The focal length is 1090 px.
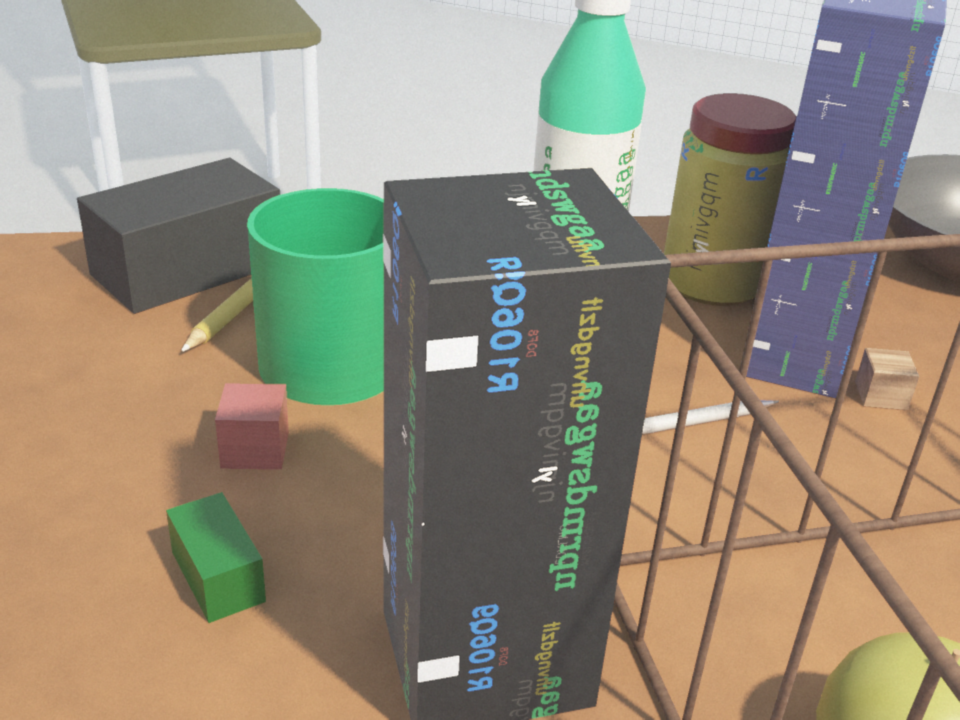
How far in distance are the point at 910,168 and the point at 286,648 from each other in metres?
0.561

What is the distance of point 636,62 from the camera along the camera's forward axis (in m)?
0.601

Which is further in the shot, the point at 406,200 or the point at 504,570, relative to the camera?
the point at 504,570

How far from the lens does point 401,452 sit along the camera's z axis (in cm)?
36.2

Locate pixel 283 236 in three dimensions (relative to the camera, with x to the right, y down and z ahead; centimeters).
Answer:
(-10.5, -6.6, 58.2)

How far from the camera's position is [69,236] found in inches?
27.68

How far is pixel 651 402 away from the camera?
1.911 ft

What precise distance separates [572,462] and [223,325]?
0.332m

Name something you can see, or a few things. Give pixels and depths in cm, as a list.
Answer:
- block (216, 557): 43.6 cm

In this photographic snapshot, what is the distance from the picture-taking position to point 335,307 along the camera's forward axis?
0.533 m

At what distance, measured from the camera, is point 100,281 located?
2.141 feet

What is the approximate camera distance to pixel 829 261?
55.4 centimetres

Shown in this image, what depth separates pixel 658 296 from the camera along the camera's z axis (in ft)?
1.024

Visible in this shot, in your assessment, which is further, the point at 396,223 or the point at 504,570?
the point at 504,570

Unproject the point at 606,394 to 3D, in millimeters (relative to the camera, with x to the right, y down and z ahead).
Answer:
(38, 10, 328)

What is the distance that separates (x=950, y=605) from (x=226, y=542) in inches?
12.19

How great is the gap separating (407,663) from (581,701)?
2.69 inches

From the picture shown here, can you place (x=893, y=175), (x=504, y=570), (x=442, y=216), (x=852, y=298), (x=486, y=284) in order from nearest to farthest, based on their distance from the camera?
(x=486, y=284), (x=442, y=216), (x=504, y=570), (x=893, y=175), (x=852, y=298)
